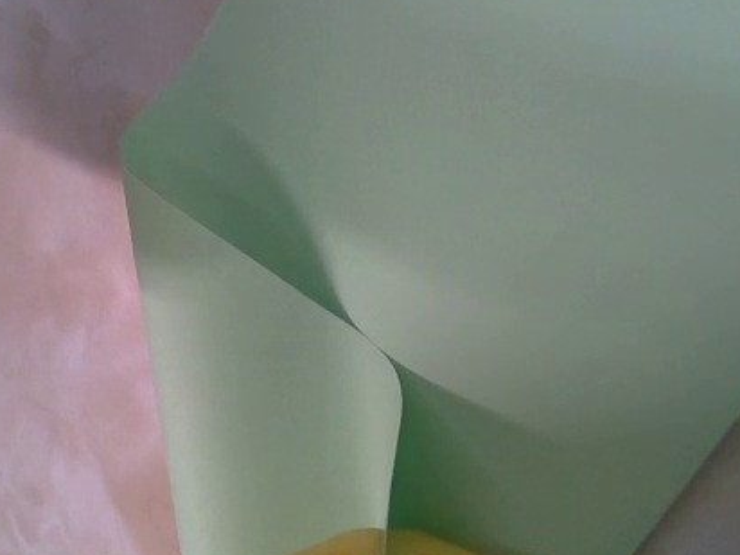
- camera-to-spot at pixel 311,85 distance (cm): 10
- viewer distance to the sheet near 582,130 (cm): 8
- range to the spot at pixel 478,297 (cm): 9
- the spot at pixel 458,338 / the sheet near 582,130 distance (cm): 3
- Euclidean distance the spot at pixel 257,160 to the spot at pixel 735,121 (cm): 7
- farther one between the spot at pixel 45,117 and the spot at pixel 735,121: spot at pixel 45,117
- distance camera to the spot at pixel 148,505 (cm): 13
